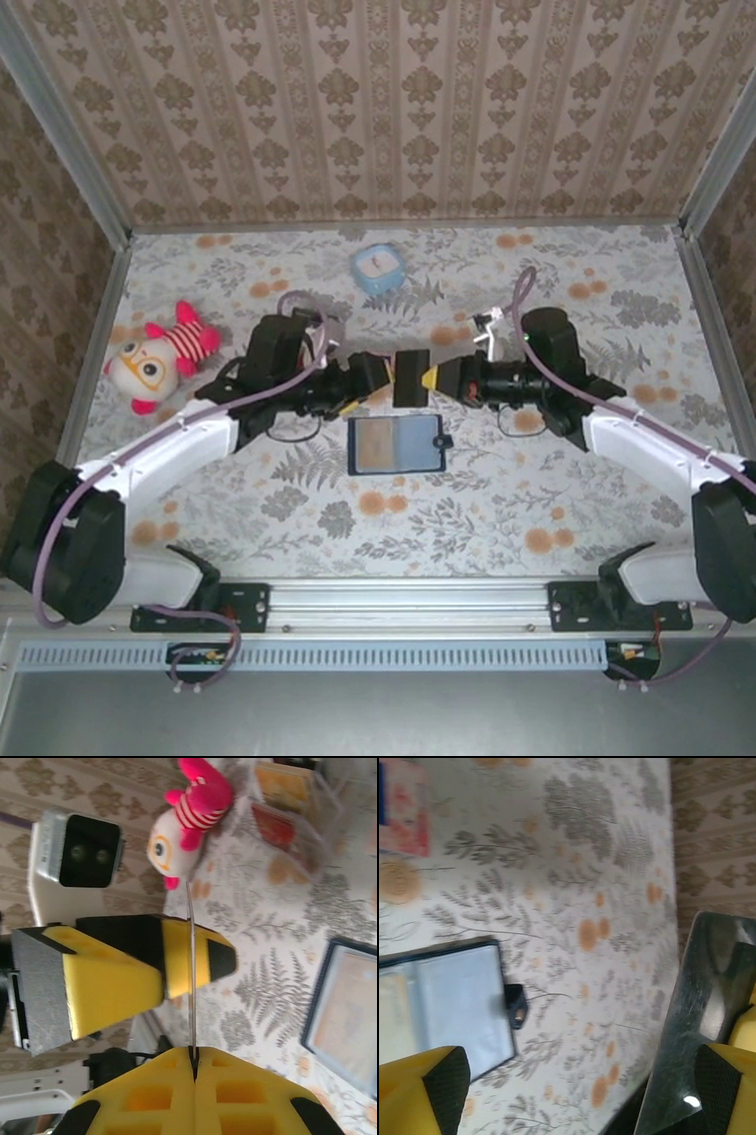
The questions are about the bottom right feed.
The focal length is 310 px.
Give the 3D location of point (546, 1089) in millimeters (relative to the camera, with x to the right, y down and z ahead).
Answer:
(-21, 145, 310)

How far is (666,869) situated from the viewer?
597 millimetres

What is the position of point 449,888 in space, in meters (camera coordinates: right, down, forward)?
(-0.086, -0.043, 0.225)

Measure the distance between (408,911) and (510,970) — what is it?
0.10 metres

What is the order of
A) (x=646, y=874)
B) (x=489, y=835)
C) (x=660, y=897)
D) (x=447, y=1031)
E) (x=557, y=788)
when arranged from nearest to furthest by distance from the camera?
(x=447, y=1031)
(x=489, y=835)
(x=557, y=788)
(x=646, y=874)
(x=660, y=897)

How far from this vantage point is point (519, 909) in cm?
28.2

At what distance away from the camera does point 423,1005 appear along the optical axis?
19.8 cm

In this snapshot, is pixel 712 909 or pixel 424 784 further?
pixel 712 909

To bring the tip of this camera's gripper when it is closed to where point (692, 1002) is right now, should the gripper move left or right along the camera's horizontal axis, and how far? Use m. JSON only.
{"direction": "right", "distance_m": 0.042}

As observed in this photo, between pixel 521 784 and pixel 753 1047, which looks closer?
pixel 753 1047

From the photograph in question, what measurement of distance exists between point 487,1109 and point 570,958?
16.7cm

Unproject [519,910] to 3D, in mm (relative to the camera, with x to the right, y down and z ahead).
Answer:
(-44, -33, 281)

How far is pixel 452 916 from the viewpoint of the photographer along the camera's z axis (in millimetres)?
227

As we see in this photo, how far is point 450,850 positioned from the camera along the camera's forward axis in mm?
225

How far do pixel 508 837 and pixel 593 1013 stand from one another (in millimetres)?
226

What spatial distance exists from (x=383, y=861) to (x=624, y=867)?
1.097 ft

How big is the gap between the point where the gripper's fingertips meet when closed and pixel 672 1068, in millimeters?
41

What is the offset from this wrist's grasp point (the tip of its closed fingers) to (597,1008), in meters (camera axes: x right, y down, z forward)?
(0.033, 0.044, 0.294)

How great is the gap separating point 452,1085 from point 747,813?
70.8cm

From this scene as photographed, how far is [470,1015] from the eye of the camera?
0.740 feet

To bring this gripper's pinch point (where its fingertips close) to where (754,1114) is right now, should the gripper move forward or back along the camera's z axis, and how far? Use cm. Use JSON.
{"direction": "back", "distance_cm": 3.1}

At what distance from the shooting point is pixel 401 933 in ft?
0.65

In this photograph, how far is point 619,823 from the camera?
1.442ft

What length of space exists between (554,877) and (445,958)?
0.15m

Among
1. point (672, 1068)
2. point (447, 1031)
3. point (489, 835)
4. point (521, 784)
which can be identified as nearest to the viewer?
point (672, 1068)

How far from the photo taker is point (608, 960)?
41.1cm

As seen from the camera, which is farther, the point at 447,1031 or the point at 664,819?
the point at 664,819
